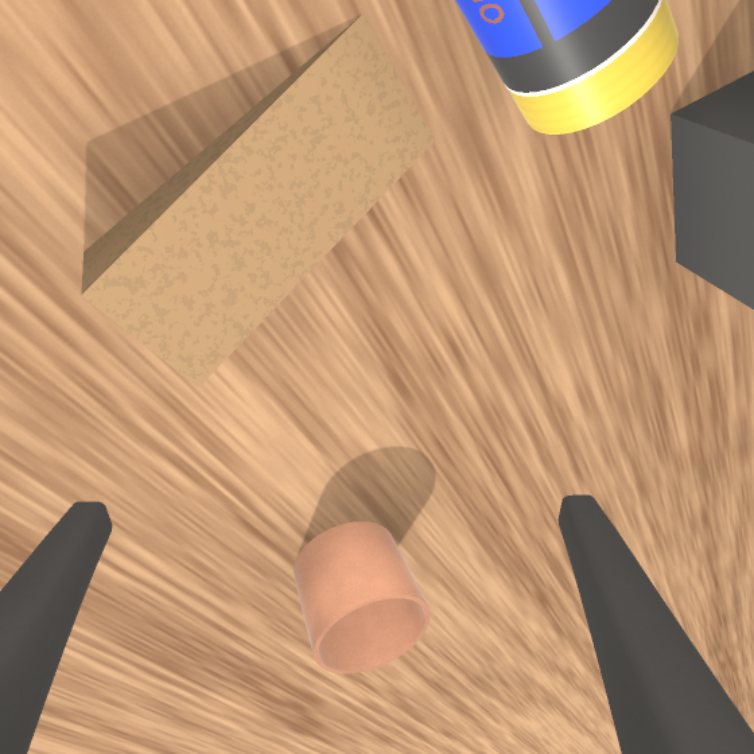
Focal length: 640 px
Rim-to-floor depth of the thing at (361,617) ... 4 cm
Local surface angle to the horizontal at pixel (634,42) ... 5°
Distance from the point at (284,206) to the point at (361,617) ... 22 cm
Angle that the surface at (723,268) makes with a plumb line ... 0°
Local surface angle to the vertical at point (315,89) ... 75°
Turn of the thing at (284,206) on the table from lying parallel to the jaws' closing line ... 33°
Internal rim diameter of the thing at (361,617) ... 5 cm
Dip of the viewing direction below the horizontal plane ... 49°
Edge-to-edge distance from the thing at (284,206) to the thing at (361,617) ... 13 cm
